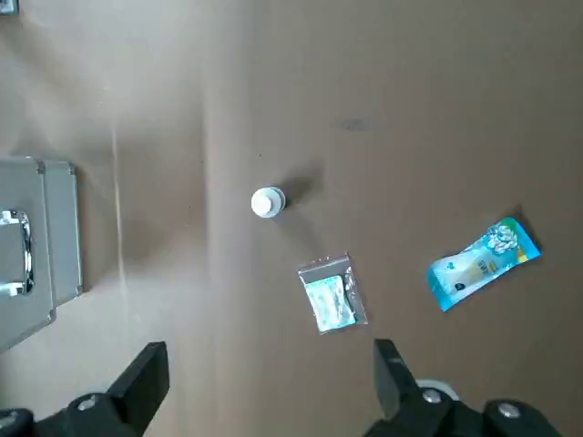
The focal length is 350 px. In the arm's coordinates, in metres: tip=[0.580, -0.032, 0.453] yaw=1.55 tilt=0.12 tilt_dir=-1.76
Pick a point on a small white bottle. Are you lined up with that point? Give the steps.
Small white bottle: pixel (268, 200)
Where the gripper would land: (320, 227)
Error right in the picture ~ -0.069 m
Error up in the picture ~ 0.049 m
Picture right, in the arm's axes = (cos(yaw), sin(yaw)) = (cos(1.55), sin(1.55)) = (0.021, 1.000)
Picture up, in the arm's axes = (-sin(yaw), cos(yaw)) = (-1.000, 0.021)
Move = error right * picture right + error up * picture up = -0.069 * (0.021, 1.000) + 0.049 * (-1.000, 0.021) = (-0.050, -0.068) m
New position = tip + move = (0.580, -0.032) + (-0.050, -0.068) = (0.530, -0.100) m
Distance to move = sqrt((-0.050)**2 + (-0.068)**2) = 0.084 m
Lined up (within 0.02 m)? 0.084 >= 0.02, so no
